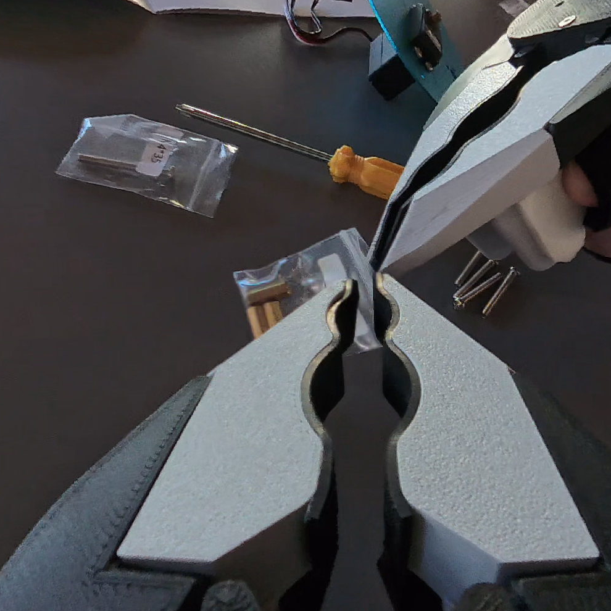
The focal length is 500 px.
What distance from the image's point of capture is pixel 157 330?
0.18 metres

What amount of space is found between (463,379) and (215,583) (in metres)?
0.05

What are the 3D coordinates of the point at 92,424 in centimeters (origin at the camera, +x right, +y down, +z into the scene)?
(-6.3, 3.7, 16.1)

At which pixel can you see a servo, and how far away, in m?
[425,43], 0.271 m

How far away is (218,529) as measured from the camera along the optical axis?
0.227ft

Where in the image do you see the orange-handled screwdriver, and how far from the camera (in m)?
(353, 163), 0.240 m

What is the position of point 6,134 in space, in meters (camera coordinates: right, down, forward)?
(-0.116, -0.067, 0.220)

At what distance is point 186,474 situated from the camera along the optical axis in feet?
0.26

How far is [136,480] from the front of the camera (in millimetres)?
78

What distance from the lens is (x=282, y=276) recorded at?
0.16 m

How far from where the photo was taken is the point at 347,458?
0.559 feet

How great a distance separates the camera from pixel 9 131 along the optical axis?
0.22m

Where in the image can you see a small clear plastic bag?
(289, 279)

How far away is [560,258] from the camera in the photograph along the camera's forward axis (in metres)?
0.17
